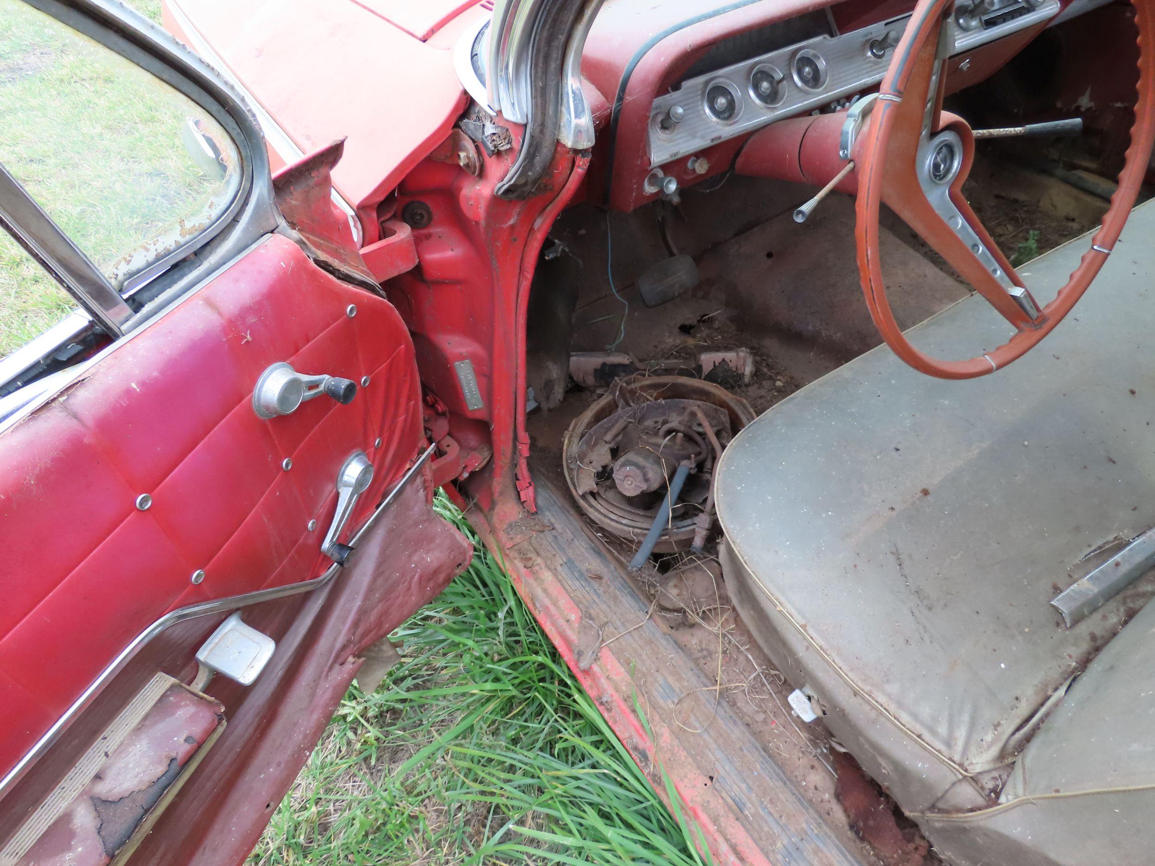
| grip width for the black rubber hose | 2 cm. |
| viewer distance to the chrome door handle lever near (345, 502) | 94 cm. |
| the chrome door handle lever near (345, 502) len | 13 cm. |
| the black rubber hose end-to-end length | 20 cm. |
